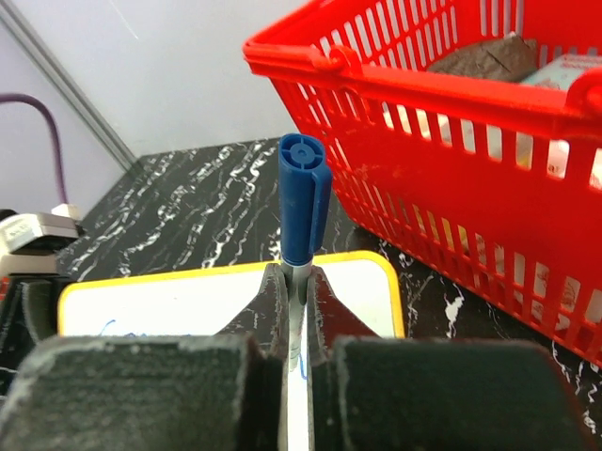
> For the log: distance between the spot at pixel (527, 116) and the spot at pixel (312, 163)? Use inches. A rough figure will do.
~5in
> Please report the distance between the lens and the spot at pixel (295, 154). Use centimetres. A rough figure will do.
~9cm
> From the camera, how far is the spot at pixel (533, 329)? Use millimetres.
~309mm
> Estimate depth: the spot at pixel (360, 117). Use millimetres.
~275mm
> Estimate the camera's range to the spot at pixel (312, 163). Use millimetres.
~88mm
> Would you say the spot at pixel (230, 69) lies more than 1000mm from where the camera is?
no
